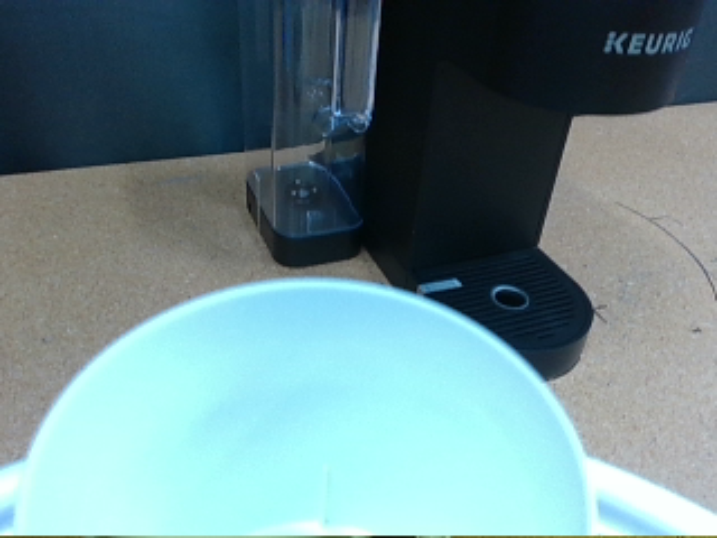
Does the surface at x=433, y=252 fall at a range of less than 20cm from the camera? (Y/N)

N

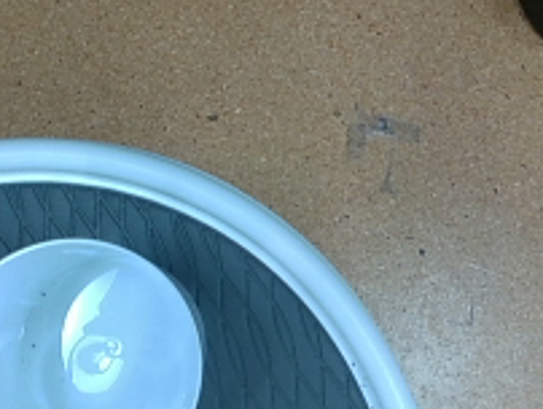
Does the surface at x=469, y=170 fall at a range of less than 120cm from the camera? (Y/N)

Y

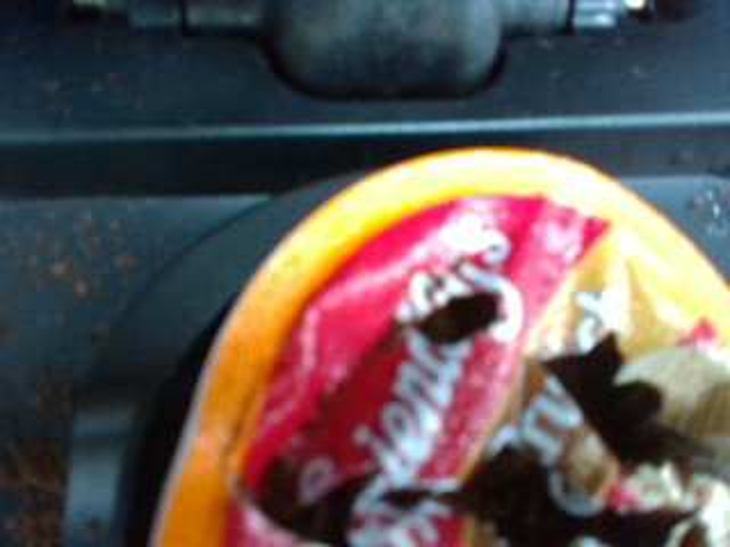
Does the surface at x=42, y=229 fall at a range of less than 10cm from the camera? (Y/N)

Y

